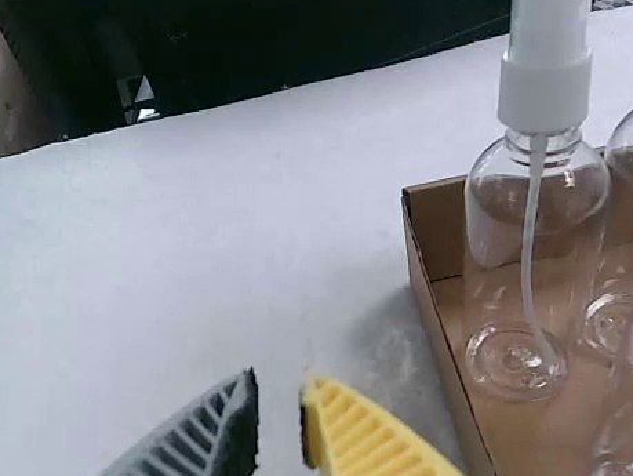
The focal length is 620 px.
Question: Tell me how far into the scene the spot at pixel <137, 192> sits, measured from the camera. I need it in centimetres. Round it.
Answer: ~48 cm

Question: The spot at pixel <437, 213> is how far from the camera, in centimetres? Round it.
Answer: ~33 cm

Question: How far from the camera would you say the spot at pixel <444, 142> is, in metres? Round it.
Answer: ~0.47 m

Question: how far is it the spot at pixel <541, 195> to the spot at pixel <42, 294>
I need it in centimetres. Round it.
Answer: ~32 cm

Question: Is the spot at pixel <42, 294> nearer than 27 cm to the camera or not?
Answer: no

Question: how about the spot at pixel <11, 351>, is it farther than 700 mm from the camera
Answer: no

